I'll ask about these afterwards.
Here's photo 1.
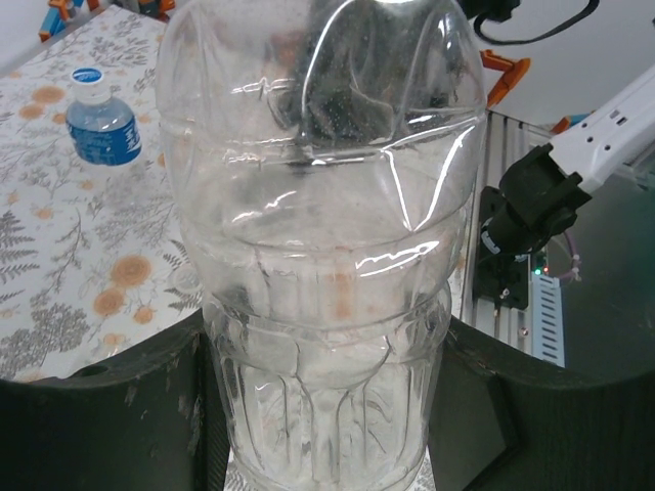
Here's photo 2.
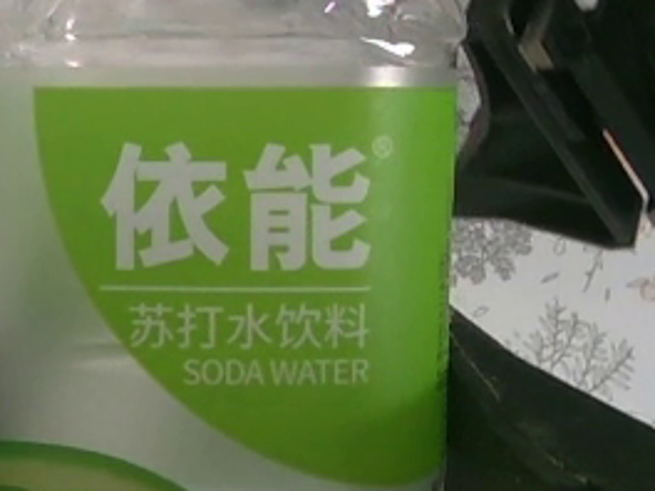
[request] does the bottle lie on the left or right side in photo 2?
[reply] Left.
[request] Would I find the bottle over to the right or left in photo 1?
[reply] Left.
